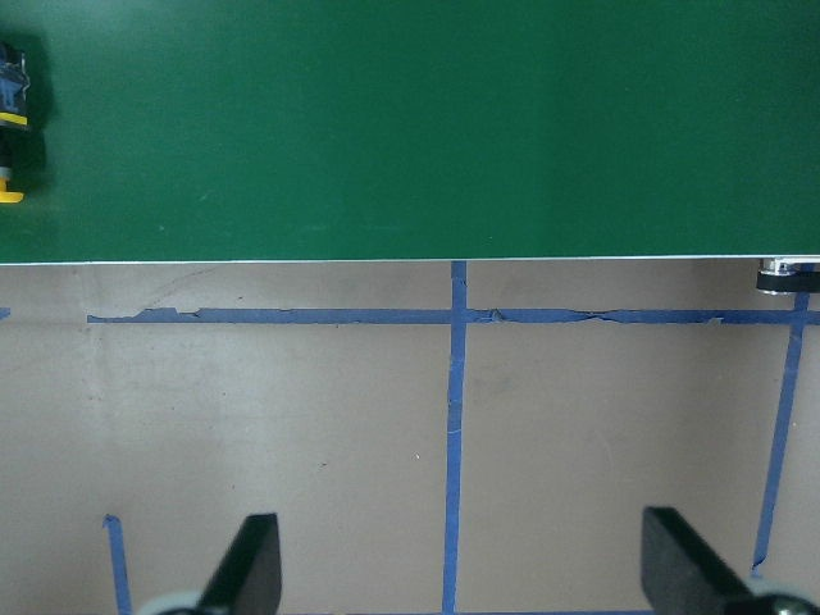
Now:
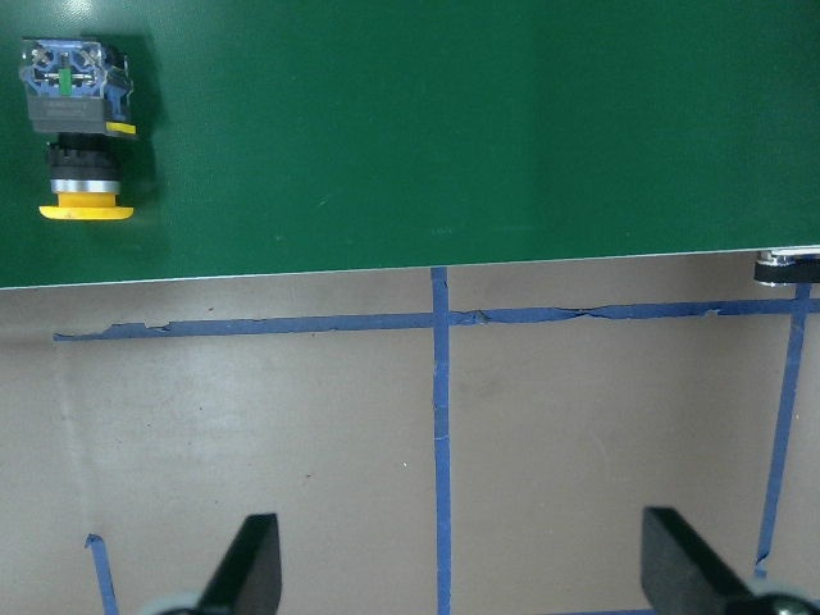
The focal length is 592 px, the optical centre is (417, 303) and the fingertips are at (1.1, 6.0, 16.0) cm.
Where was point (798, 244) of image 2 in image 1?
[797, 252]
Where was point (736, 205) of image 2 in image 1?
[739, 212]
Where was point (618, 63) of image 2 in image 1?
[629, 71]
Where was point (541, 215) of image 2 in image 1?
[553, 214]
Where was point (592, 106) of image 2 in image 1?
[604, 112]
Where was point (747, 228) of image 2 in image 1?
[750, 235]
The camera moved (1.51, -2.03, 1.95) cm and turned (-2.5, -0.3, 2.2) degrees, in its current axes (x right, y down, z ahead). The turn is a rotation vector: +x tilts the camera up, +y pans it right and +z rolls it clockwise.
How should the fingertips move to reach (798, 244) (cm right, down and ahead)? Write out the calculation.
In image 1: (797, 252)
Lens distortion: small
With the camera's turn undone = (797, 252) rotated by (2.5, 0.3, -2.2) degrees = (801, 211)
Parallax in y = 211 − 244 = -33 px
Pixels from centre = 211 − 303 = -92 px
Depth = (focal length × move down − pixels from centre × move ahead) / parallax = (592 × (-2.03) − (-92) × 1.95) / (-33) = (-1201.76 − (-179.4)) / (-33) = -1022.36 / (-33) = 31.0 cm
Right of the camera = (x − centre x) × depth / focal length = (798 − 417) × 31.0 / 592 = 20.0 cm
Down from the camera = (y − centre y) × depth / focal length = (244 − 303) × 31.0 / 592 = -3.1 cm
Offset = (right, down, depth) − fingertips = (20.0, -3.1, 31.0) − (1.1, 6.0, 16.0) = (18.9, -9.1, 15.0) cm
Between the fingers? no
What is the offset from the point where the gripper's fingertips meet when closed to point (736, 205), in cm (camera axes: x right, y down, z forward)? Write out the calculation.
In image 1: (739, 212)
Lens distortion: small
With the camera's turn undone = (739, 212) rotated by (2.5, 0.3, -2.2) degrees = (741, 173)
Parallax in y = 173 − 205 = -32 px
Pixels from centre = 173 − 303 = -130 px
Depth = (focal length × move down − pixels from centre × move ahead) / parallax = (592 × (-2.03) − (-130) × 1.95) / (-32) = (-1201.76 − (-253.5)) / (-32) = -948.26 / (-32) = 29.6 cm
Right of the camera = (x − centre x) × depth / focal length = (736 − 417) × 29.6 / 592 = 15.9 cm
Down from the camera = (y − centre y) × depth / focal length = (205 − 303) × 29.6 / 592 = -4.9 cm
Offset = (right, down, depth) − fingertips = (15.9, -4.9, 29.6) − (1.1, 6.0, 16.0) = (14.8, -10.9, 13.6) cm
Between the fingers? no
